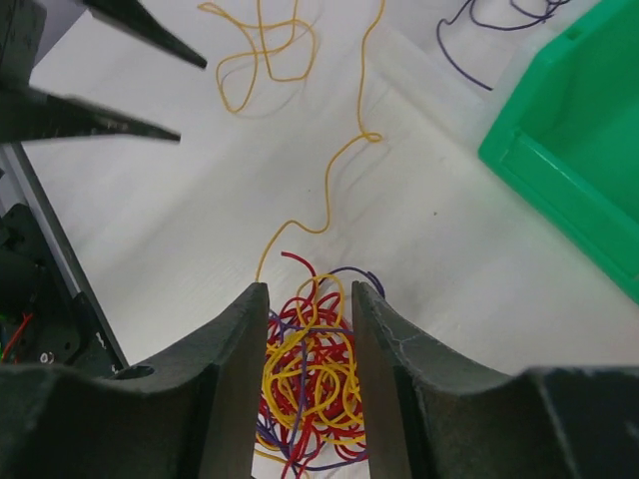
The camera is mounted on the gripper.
Depth-wise, how much farther is the spot at pixel 118,99 than the spot at pixel 155,191 (millimetres)? Digits only.
Answer:
59
i need the depth for the spot at pixel 281,402
(in millimetres) Digits only.
Answer:
245
Tell me whether the spot at pixel 396,202 is closer to the camera than the spot at pixel 339,39. Yes or no?
Answer:
Yes
If you measured from the camera, how much farther would the spot at pixel 155,84 be than the spot at pixel 524,362 (millimetres)? Digits only.
Answer:
190
Quick check: how far is the spot at pixel 339,39 from the spot at pixel 396,202 (millimetres)? Digits only.
Answer:
159
Judging from the image, how far is the spot at pixel 281,402 from the spot at pixel 524,362 (millimetres)? Digits only.
Answer:
139
